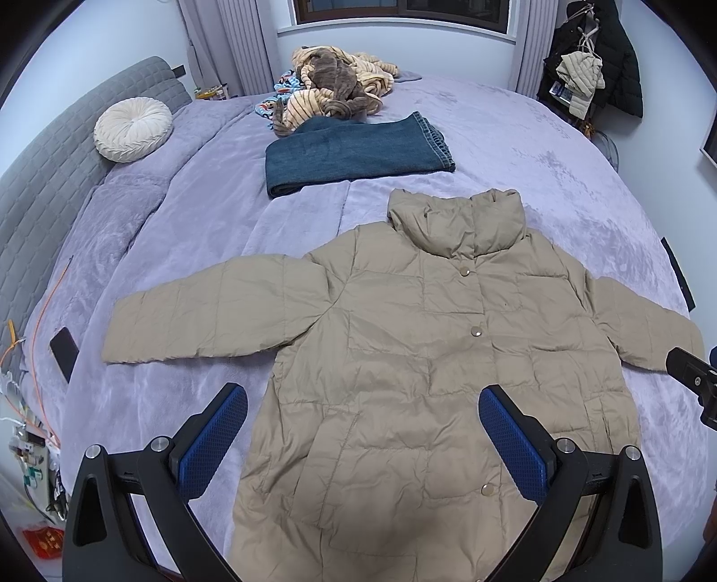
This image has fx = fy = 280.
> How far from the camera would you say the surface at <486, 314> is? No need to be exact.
The depth of the surface at <486, 314> is 38 centimetres.
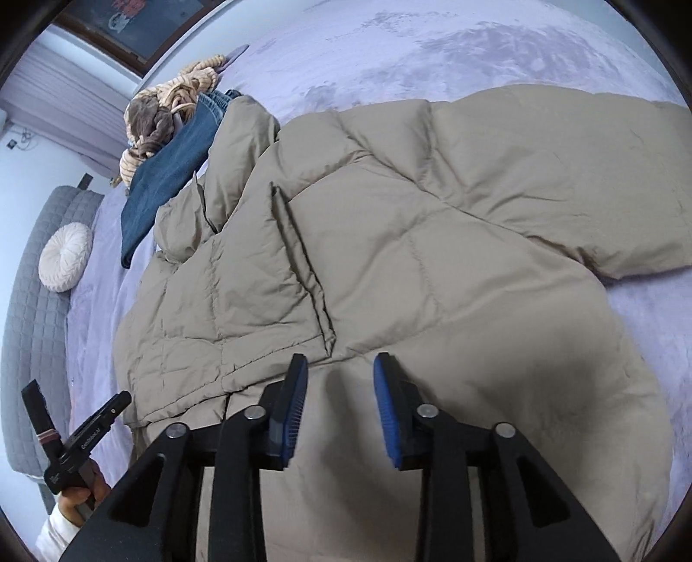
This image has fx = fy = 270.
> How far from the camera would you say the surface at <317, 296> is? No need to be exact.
The depth of the surface at <317, 296> is 18 centimetres.
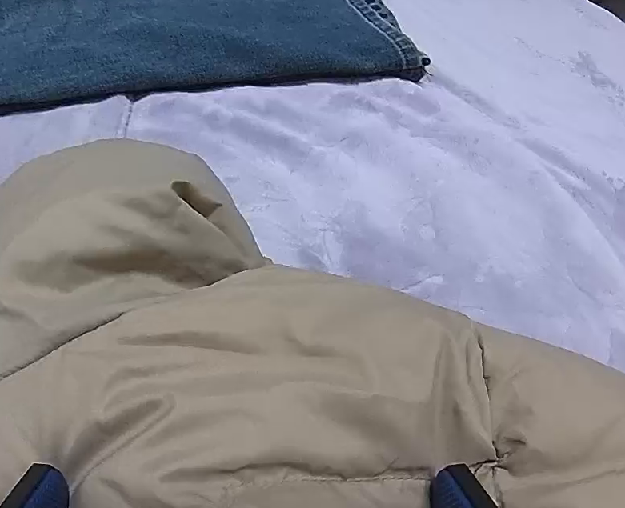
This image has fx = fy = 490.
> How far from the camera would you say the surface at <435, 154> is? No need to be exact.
The depth of the surface at <435, 154> is 33 centimetres.
